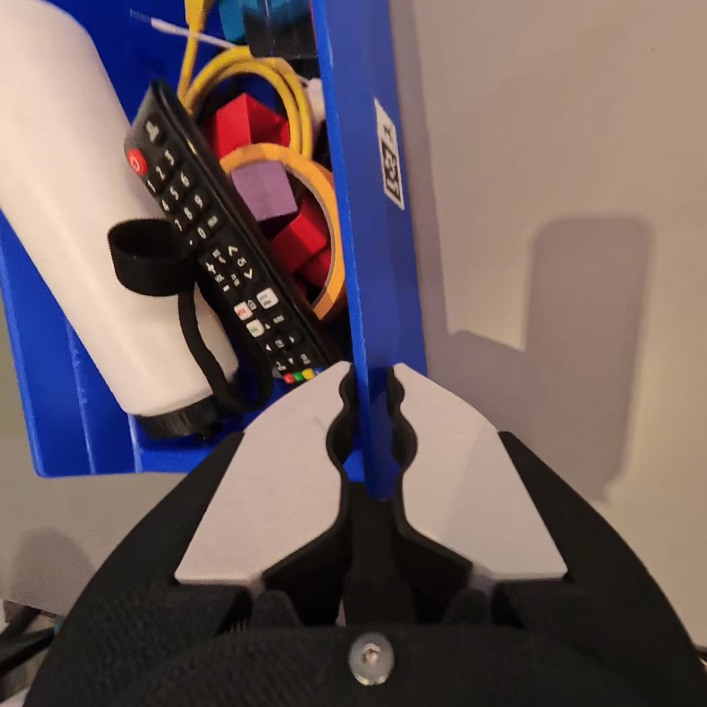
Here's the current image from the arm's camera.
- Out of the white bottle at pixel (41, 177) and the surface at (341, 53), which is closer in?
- The closer one is the surface at (341, 53).
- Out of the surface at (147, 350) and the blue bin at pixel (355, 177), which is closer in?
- The closer one is the blue bin at pixel (355, 177).
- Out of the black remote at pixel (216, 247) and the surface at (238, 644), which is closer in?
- The closer one is the surface at (238, 644).
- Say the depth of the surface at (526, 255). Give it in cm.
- The camera is 19.1 cm from the surface at (526, 255).
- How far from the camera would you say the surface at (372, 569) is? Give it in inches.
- It's about 8.6 in away.
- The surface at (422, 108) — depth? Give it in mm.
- Close to 213 mm.
